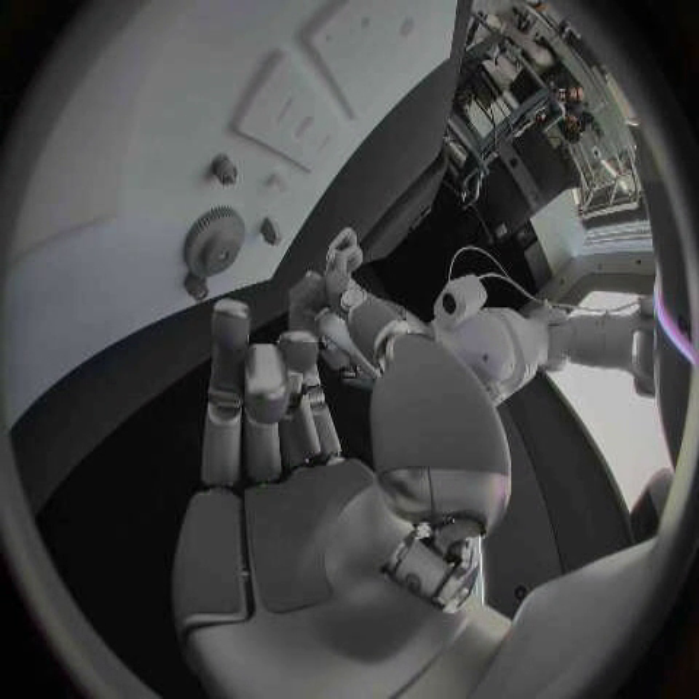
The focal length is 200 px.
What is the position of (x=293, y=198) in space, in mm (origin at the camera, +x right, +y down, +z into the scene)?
(-58, -139, 199)

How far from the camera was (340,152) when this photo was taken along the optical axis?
7.30 inches

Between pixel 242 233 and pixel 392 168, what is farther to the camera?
pixel 392 168

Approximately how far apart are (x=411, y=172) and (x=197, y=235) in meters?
0.528

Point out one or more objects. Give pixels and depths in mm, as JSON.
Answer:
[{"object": "small gear", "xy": [213, 242], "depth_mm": 133}]

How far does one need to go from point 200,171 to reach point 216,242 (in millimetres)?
52

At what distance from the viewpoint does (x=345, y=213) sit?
364 millimetres

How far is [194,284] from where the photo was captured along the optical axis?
149 millimetres

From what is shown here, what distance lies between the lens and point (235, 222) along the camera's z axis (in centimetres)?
14.1

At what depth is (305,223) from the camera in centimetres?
27.4

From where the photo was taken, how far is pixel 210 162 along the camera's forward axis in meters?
0.091

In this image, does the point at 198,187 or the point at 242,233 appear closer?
the point at 198,187

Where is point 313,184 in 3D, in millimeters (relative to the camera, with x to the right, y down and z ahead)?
(-36, -159, 205)

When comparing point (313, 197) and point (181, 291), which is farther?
point (313, 197)

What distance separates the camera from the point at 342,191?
0.918 feet

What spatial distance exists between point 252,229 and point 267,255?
68mm

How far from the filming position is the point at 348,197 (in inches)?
12.34

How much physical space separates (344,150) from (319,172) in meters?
0.038
